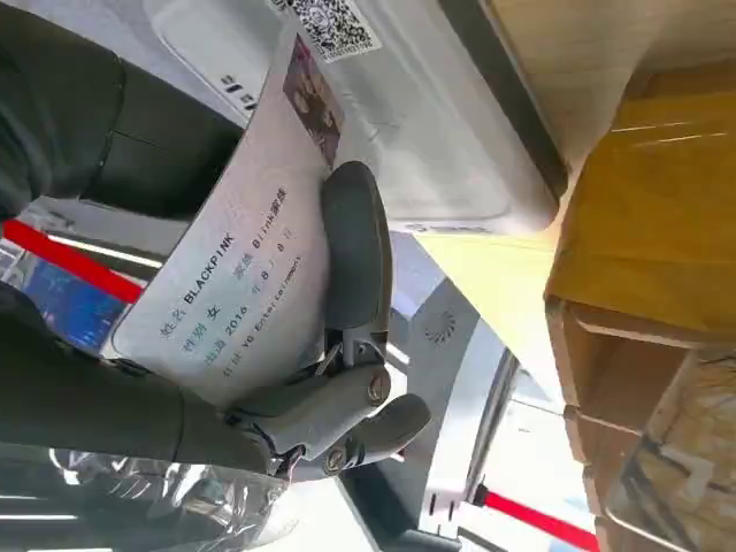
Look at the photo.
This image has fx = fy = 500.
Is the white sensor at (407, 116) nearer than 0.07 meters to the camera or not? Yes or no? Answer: no
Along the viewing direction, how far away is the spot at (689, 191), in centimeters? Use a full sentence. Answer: The distance from the camera to the spot at (689, 191) is 10.4 centimeters.
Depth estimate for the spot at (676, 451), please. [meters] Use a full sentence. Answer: Relative to the camera, the spot at (676, 451) sits at a depth of 0.075 meters.
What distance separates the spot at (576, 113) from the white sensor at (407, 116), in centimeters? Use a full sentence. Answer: The spot at (576, 113) and the white sensor at (407, 116) are 5.2 centimeters apart.
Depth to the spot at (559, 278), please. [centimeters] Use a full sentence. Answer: The spot at (559, 278) has a depth from the camera of 10.8 centimeters.
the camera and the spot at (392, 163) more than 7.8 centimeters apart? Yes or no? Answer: yes
